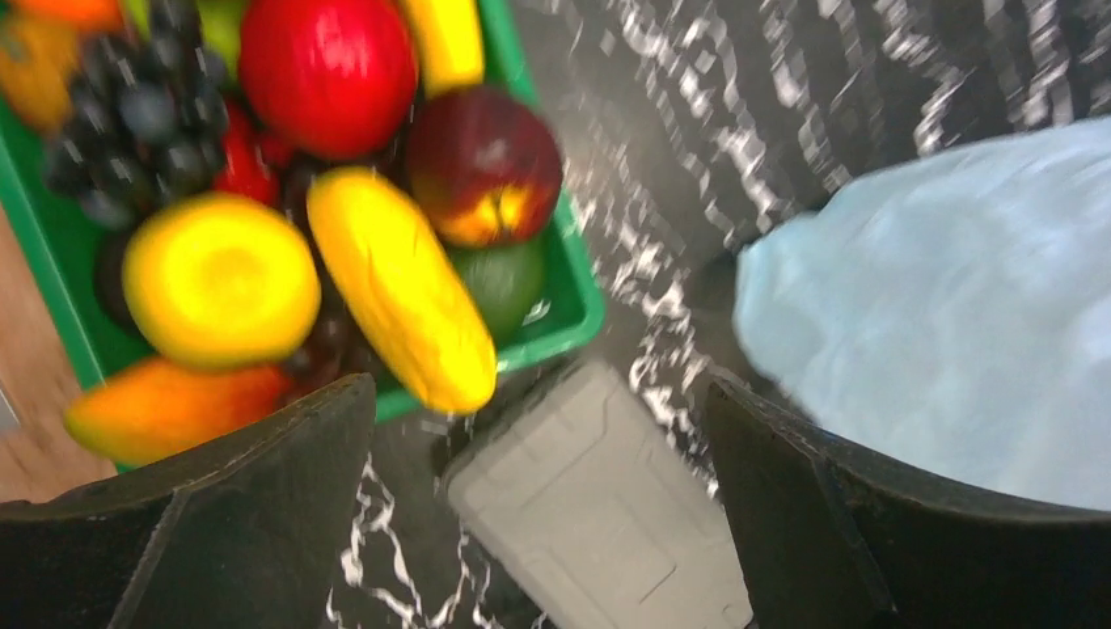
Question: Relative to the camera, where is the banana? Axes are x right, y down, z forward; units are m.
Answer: -0.047, -0.141, 0.270

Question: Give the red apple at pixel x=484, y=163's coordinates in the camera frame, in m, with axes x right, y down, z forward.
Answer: -0.026, -0.066, 0.238

